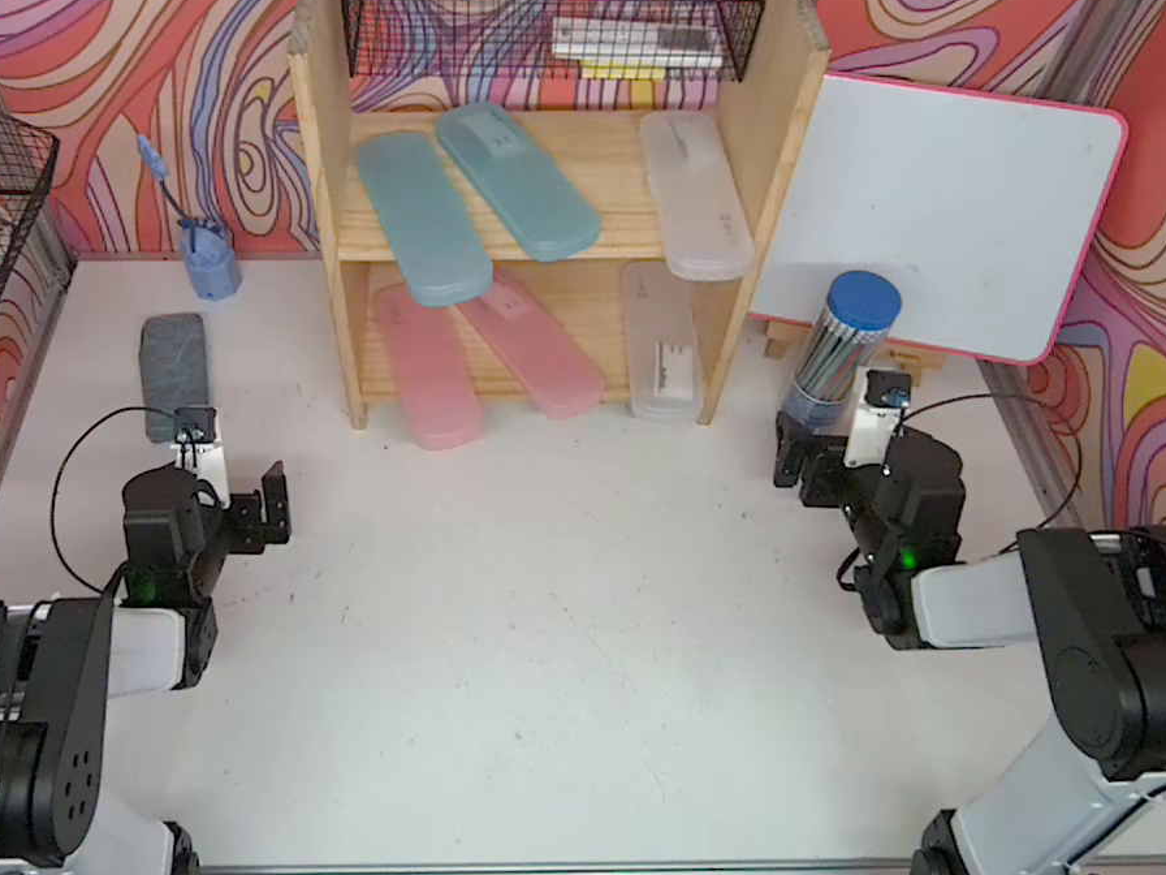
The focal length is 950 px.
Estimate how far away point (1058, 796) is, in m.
0.556
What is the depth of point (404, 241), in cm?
85.8
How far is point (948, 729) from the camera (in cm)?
85.6
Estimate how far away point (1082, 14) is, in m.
1.001
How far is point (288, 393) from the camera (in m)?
1.095
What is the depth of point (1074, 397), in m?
1.057
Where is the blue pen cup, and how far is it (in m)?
(215, 270), 1.144 m
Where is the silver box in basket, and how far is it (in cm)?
(600, 38), 82.4 cm
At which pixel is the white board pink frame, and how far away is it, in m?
(980, 208), 1.039 m
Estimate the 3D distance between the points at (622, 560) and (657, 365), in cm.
20.7
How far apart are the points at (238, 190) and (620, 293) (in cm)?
49.0
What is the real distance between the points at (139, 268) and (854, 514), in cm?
90.0
